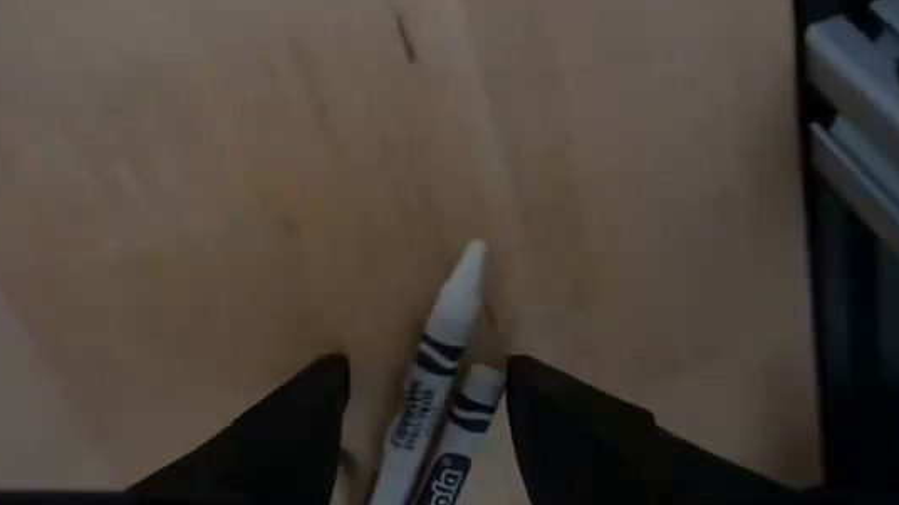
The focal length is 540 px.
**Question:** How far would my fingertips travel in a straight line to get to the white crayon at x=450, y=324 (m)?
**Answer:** 0.014 metres.

